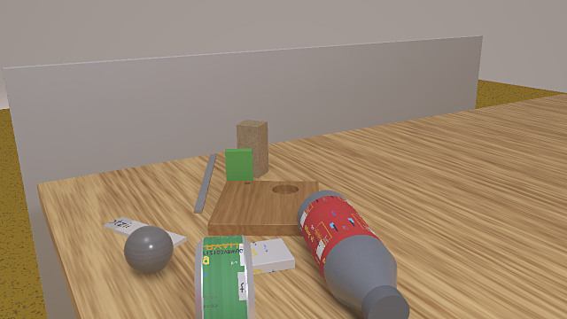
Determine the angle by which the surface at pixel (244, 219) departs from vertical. 90 deg
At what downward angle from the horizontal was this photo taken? 18 deg
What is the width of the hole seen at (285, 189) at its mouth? 0.03 m
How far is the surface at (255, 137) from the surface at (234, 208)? 0.14 m
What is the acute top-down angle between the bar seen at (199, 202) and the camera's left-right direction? 87 deg
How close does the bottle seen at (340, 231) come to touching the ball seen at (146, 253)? 0.12 m
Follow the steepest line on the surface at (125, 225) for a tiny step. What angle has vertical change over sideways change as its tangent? 0 deg
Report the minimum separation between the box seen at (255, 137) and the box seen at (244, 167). 0.03 m
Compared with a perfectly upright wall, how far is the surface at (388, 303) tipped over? 0 deg
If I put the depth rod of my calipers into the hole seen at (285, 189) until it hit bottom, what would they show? 0.01 m
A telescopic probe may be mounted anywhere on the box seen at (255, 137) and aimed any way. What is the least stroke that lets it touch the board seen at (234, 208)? 0.04 m
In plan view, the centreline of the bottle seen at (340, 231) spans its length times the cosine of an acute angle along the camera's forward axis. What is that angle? 11 deg
